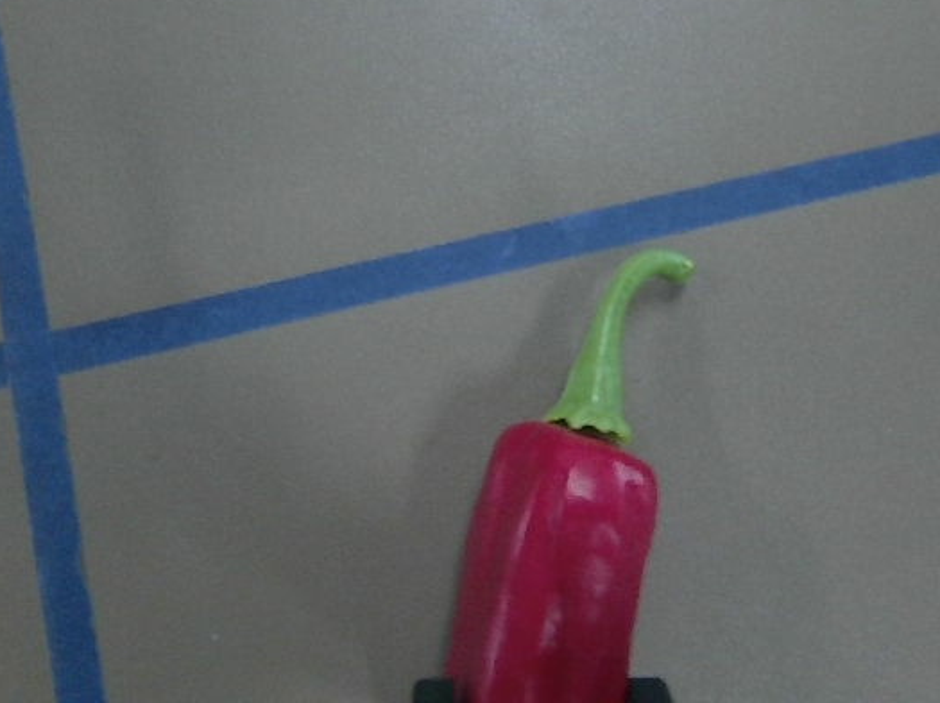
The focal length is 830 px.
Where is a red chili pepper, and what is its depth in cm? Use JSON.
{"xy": [563, 525], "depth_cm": 15.0}
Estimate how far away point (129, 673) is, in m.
0.17
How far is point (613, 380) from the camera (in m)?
0.17
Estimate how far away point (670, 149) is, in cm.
20.1
